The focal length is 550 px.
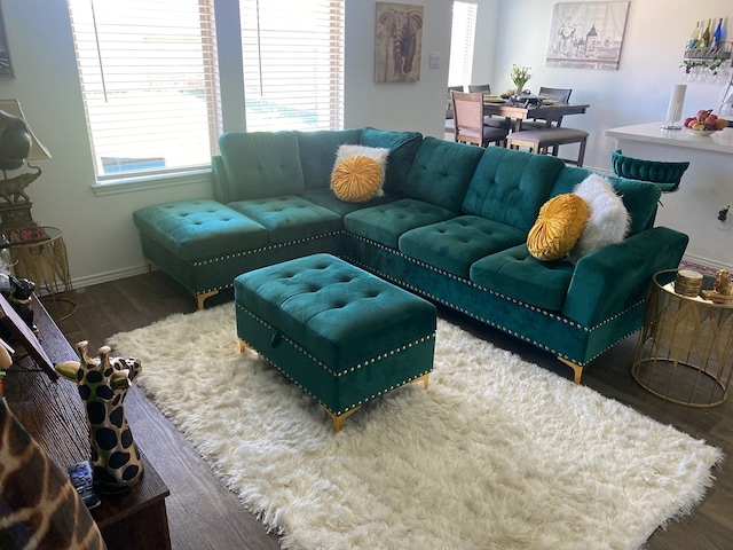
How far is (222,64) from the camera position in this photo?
3.63 metres

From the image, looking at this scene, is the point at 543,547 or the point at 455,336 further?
the point at 455,336

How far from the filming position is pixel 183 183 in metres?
3.72

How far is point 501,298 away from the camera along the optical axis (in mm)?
2672

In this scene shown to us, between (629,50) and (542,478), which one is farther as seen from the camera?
(629,50)

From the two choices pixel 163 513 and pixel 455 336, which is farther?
pixel 455 336

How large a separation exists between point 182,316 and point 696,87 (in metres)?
6.05

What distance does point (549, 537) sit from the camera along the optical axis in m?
1.67

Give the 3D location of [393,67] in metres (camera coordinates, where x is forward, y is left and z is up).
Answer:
(4.50, -0.22, 1.70)

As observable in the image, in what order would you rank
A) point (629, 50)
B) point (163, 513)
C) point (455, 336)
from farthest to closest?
point (629, 50) → point (455, 336) → point (163, 513)

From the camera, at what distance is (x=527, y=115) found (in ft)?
18.5

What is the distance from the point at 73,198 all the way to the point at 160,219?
555mm

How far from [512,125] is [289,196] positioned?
3823mm

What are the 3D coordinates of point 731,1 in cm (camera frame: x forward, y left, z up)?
(560, -372, 279)

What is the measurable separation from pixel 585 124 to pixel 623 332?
5323 millimetres

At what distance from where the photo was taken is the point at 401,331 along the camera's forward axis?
2154mm

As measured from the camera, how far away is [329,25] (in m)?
4.16

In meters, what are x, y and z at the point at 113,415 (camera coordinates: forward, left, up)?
(1.15, 0.53, -0.29)

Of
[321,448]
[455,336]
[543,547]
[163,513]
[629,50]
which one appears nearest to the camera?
[163,513]

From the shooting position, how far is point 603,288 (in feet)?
7.53

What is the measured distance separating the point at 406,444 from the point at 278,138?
2.45 metres

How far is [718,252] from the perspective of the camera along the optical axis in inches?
153

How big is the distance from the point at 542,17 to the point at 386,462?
7.05m
